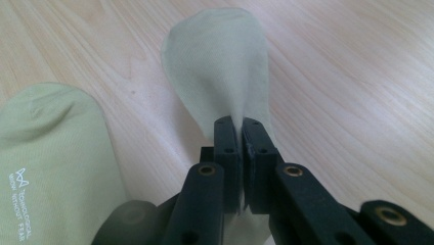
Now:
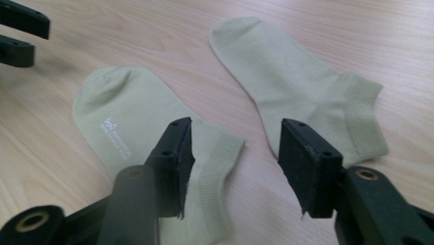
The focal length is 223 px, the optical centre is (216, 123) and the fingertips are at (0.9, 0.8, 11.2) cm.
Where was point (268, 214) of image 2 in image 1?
out of view
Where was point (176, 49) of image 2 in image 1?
[144, 84]
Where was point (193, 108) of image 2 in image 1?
[126, 183]
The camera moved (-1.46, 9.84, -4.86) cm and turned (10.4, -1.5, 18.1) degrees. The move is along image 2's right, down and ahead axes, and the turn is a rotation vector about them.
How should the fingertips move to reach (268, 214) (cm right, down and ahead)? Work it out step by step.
Same point in image 1: out of view, so can't triangulate
Depth by eye ~ 13.3 cm
Right of the camera = (x - centre x) * depth / focal length = (268 - 216) * 13.3 / 223 = 3.1 cm
Down from the camera = (y - centre y) * depth / focal length = (214 - 123) * 13.3 / 223 = 5.4 cm
Offset = (right, down, depth) - fingertips = (3.1, 5.4, 13.3) - (0.9, 0.8, 11.2) = (2.2, 4.6, 2.1) cm
Between the fingers? no
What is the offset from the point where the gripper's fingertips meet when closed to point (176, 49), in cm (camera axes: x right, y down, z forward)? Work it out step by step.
Same point in image 1: (144, 84)
Lens distortion: small
Corrected for the turn = (144, 84) rotated by (-10.4, 1.5, -18.1) degrees = (149, 147)
Parallax in y = 147 - 49 = 98 px
Pixels from centre = 147 - 123 = 24 px
Depth = (focal length * move down - pixels from centre * move ahead) / parallax = (223 * 9.84 - 24 * (-4.86)) / 98 = (2194.32 - (-116.64)) / 98 = 2310.96 / 98 = 23.6 cm
Right of the camera = (x - centre x) * depth / focal length = (176 - 216) * 23.6 / 223 = -4.2 cm
Down from the camera = (y - centre y) * depth / focal length = (49 - 123) * 23.6 / 223 = -7.8 cm
Offset = (right, down, depth) - fingertips = (-4.2, -7.8, 23.6) - (0.9, 0.8, 11.2) = (-5.1, -8.6, 12.4) cm
Between the fingers? no
